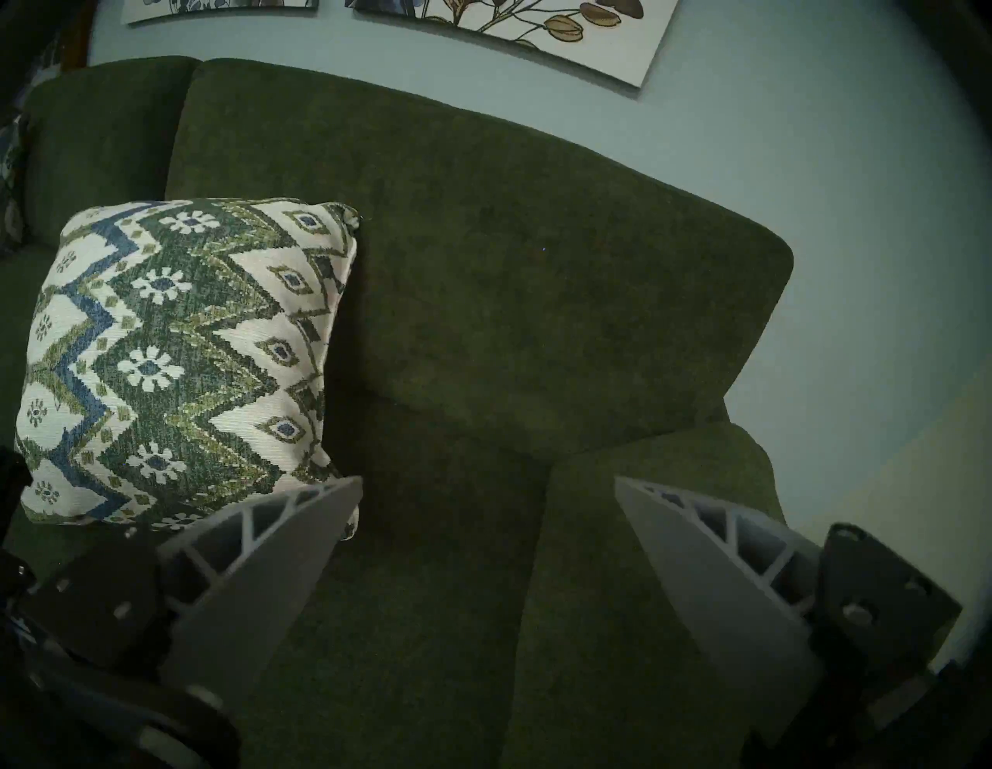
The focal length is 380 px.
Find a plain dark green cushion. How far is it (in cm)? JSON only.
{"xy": [545, 297], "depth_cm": 49.2}
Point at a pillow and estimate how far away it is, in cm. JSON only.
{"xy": [184, 316], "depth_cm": 31.1}
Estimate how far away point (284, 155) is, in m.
0.487
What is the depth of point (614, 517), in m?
0.404
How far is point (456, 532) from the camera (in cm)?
48.9
